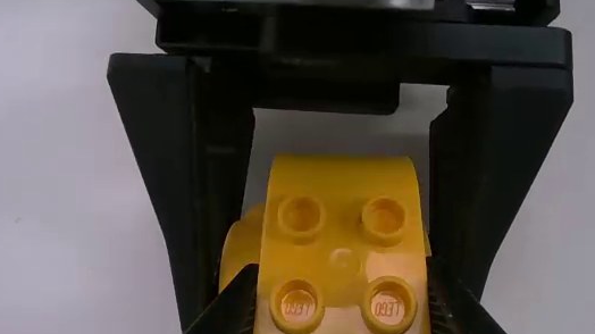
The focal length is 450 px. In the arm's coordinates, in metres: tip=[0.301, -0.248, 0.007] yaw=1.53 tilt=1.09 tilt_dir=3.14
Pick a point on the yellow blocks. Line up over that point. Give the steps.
Yellow blocks: at (343, 269)
Spot straight below the gripper: (342, 286)
Gap right in the image ~ 0.001 m
Gap up in the image ~ 0.000 m
Image right, in the arm's axes = (cos(yaw), sin(yaw)) = (cos(1.53), sin(1.53)) = (0.041, 0.999)
Image up, in the arm's axes = (-sin(yaw), cos(yaw)) = (-0.999, 0.041)
Move = gap right * image right + gap up * image up = 0.001 * (0.041, 0.999) + 0.000 * (-0.999, 0.041) = (0.000, 0.001) m
New position = tip + move = (0.301, -0.248) + (0.000, 0.001) = (0.301, -0.247) m
Length of the move = sqrt(0.000**2 + 0.001**2) = 0.001 m
Lined up before moving (within 0.02 m)? 0.001 < 0.02, so yes
